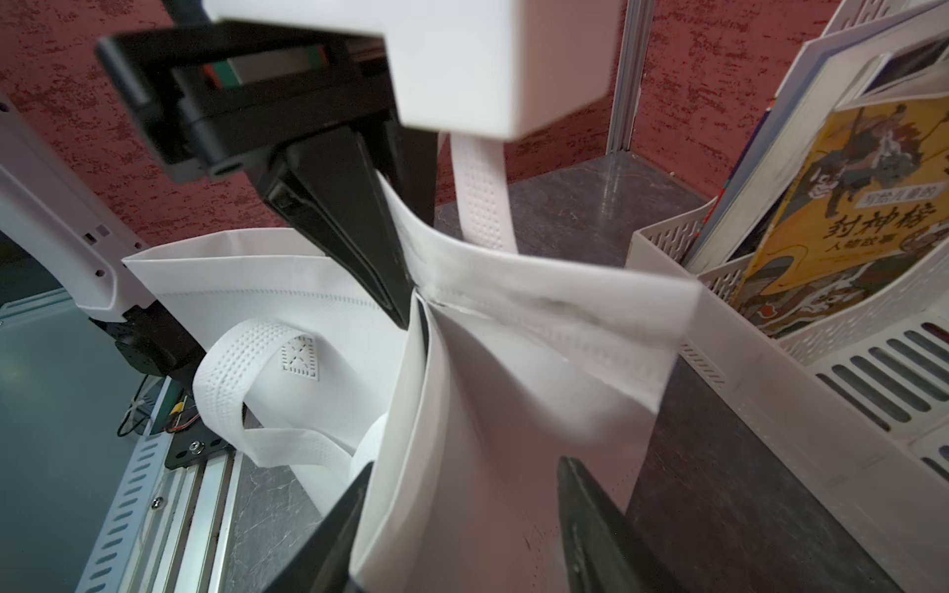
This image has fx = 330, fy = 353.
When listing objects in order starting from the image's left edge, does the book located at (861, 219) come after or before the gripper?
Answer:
After.
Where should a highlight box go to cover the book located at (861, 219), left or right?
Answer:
Right.
